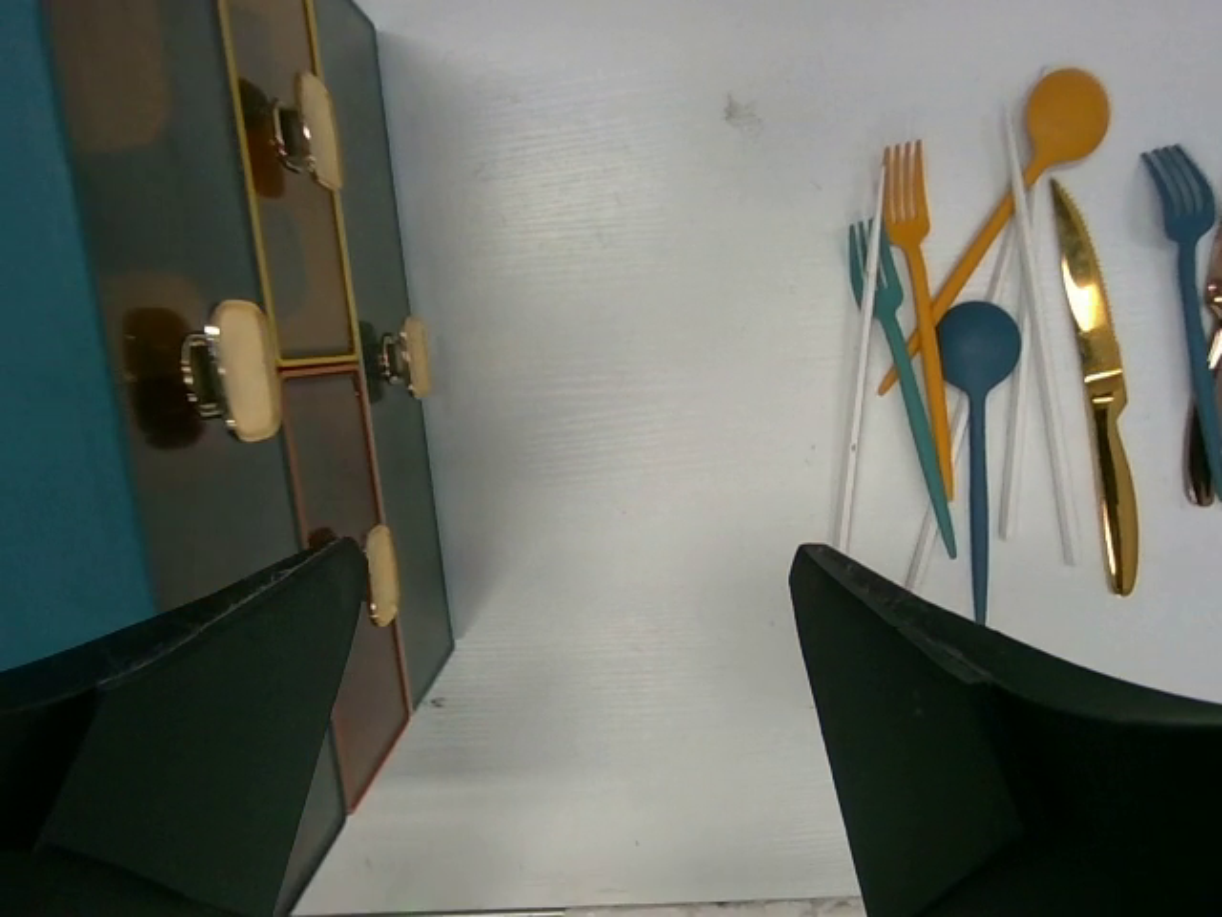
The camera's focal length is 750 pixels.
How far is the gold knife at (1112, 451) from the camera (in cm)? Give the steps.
True size ≈ 19.9 cm
Opposite edges: (1074, 204), (1133, 587)
Apparent size = √((1133 - 1074)² + (587 - 204)²) = 388 px
Depth = focal length × true size / apparent size = 750 × 19.9 / 388 = 38.5 cm
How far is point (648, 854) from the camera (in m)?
0.44
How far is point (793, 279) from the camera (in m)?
0.37
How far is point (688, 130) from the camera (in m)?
0.36
